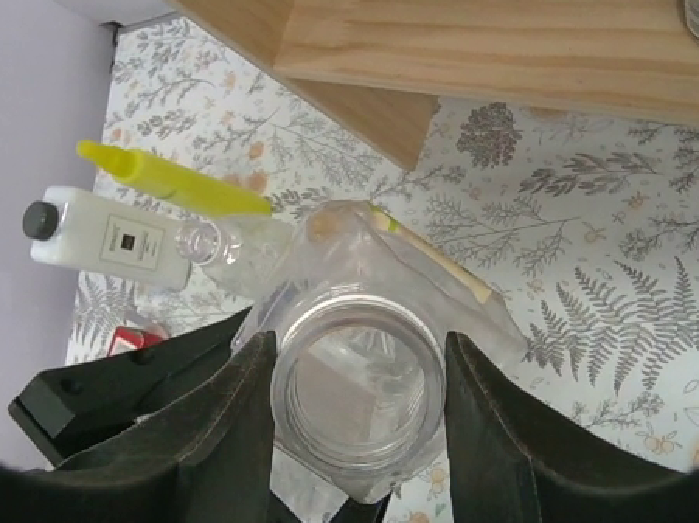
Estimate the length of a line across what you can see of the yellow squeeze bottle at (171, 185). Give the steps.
True span: about 3.5 cm
Edges: (165, 201), (179, 165)
Span in the image = sqrt((179 - 165)^2 + (201 - 165)^2) = 39 px
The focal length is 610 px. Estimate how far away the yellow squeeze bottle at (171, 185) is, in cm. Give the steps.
Depth = focal length * true span / span in the image = 610 * 3.5 / 39 = 54.7 cm
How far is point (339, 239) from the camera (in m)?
0.174
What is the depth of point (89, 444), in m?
0.217
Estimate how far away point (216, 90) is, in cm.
72.5
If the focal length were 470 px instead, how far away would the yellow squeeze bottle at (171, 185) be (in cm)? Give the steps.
Depth = focal length * true span / span in the image = 470 * 3.5 / 39 = 42.2 cm
